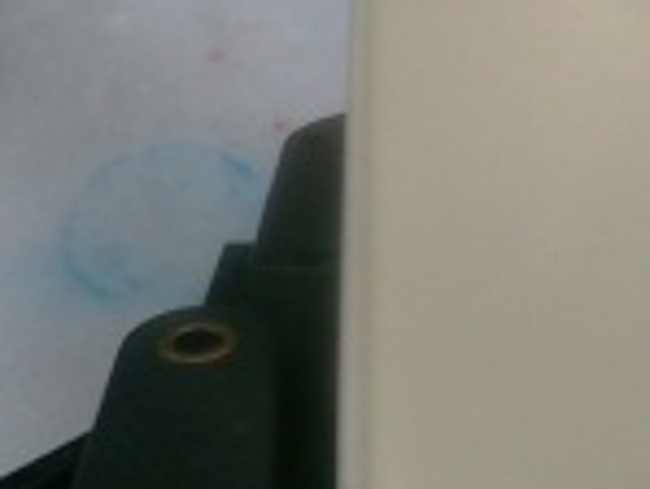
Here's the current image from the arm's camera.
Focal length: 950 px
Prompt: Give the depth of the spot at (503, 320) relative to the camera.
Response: The depth is 7.6 cm.

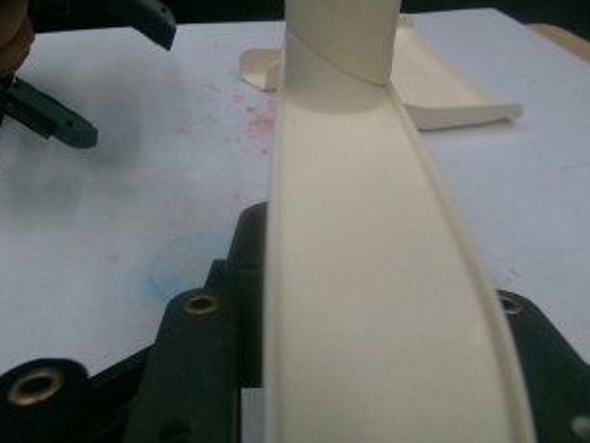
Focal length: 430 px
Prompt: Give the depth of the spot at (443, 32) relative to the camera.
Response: The depth is 42.6 cm.

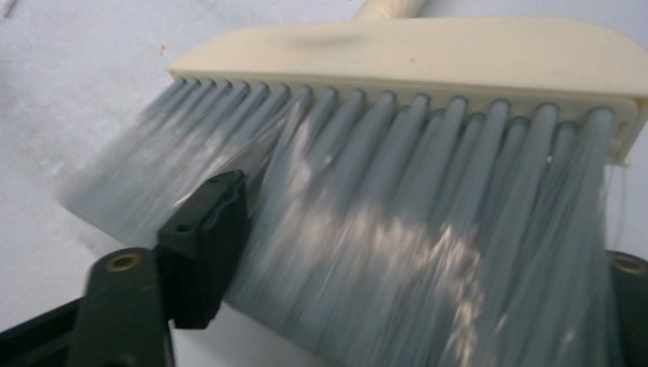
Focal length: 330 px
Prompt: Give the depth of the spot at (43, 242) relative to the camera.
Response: The depth is 14.0 cm.

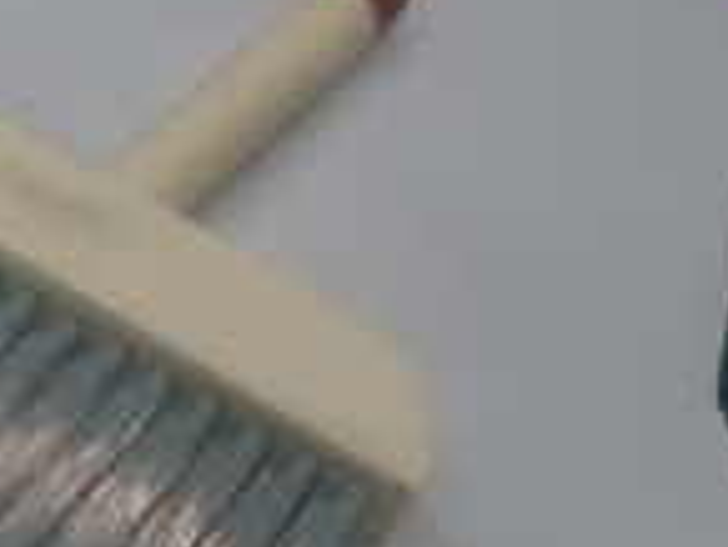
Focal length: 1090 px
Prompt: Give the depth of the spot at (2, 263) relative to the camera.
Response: The depth is 19.2 cm.

